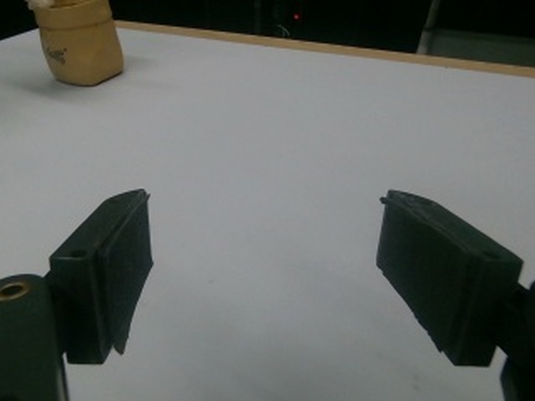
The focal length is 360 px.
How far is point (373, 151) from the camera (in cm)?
25.0
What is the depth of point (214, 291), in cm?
17.0
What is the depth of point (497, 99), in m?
0.296
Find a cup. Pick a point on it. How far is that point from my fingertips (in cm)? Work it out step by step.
Where the fingertips would meet: pixel (261, 221), depth ≈ 11.2 cm
Cup: pixel (79, 40), depth ≈ 35.4 cm
Forward = object depth - fingertip depth = 35.4 - 11.2 = 24.2 cm
Right of the fingertips ≈ -16.0 cm
Down from the fingertips ≈ -16.3 cm
Straight-line distance = sqrt(forward^2 + right^2 + down^2) = sqrt(24.2^2 + (-16.0)^2 + (-16.3)^2) = 33.3 cm
